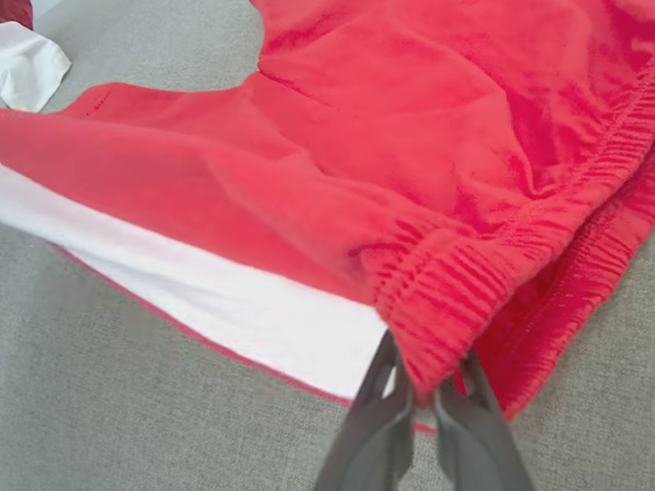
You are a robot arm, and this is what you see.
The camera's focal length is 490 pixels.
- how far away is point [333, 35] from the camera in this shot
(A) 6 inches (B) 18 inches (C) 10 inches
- (C) 10 inches
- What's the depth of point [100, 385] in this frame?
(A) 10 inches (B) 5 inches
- (A) 10 inches
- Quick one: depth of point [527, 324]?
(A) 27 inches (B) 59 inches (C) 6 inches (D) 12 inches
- (C) 6 inches
